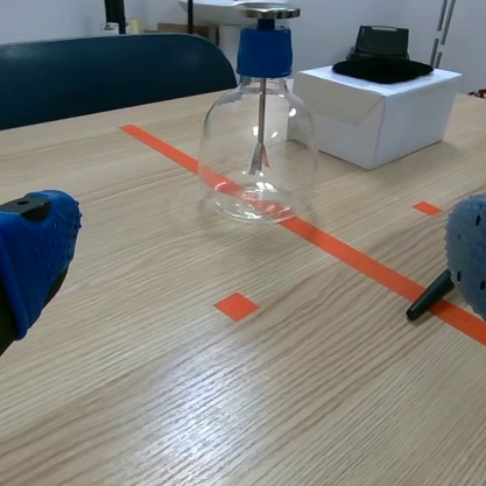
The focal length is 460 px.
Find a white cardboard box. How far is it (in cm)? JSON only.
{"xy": [371, 122], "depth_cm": 43.8}
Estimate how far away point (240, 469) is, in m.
0.188
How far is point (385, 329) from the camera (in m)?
0.262
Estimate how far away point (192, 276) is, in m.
0.298
